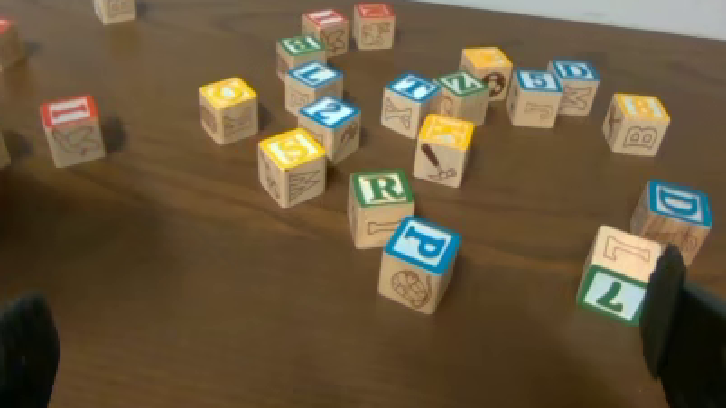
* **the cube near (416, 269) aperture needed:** 3.2 centimetres
